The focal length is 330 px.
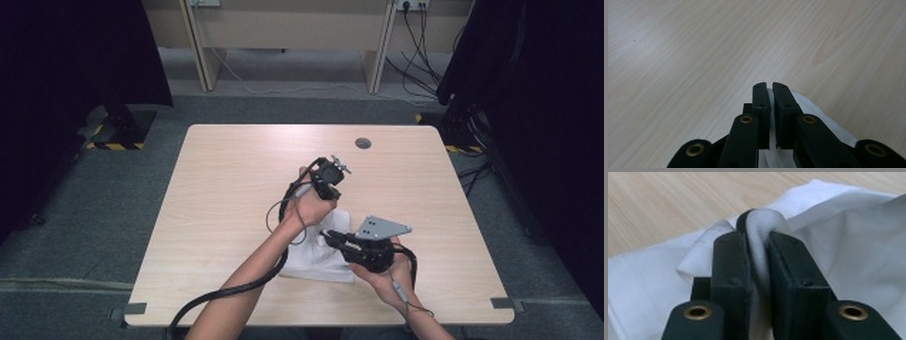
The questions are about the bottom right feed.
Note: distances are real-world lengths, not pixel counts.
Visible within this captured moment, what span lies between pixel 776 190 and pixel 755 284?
210 millimetres

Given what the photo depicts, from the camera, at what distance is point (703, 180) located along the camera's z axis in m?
0.30

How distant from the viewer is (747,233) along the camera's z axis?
106mm

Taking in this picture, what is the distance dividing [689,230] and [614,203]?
78mm

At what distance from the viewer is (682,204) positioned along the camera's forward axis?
274mm

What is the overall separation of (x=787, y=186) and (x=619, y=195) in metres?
0.15

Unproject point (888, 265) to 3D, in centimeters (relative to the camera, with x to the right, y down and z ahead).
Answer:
(6.0, 0.4, 16.0)

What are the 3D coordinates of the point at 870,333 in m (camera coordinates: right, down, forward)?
(0.021, 0.015, 0.066)

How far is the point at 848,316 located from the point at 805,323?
10 millimetres

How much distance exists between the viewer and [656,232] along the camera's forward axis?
0.814 ft

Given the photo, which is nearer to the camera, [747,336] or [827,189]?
[747,336]

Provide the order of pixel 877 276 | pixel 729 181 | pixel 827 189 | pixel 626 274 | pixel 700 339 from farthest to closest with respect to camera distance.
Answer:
pixel 729 181 > pixel 827 189 > pixel 626 274 > pixel 877 276 > pixel 700 339

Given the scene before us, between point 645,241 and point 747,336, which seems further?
point 645,241

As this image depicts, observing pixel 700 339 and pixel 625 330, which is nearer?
pixel 700 339

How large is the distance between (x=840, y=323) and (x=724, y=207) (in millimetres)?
214

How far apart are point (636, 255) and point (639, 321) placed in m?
0.04

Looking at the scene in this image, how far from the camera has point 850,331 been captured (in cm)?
6.6

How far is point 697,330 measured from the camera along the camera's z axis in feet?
0.21

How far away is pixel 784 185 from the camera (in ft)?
0.98

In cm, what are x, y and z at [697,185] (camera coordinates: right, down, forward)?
(-5.4, -6.5, 29.5)

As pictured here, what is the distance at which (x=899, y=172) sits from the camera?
319mm

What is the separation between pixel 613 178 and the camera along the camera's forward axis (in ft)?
0.98

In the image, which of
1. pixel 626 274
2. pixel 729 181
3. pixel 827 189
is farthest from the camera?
pixel 729 181
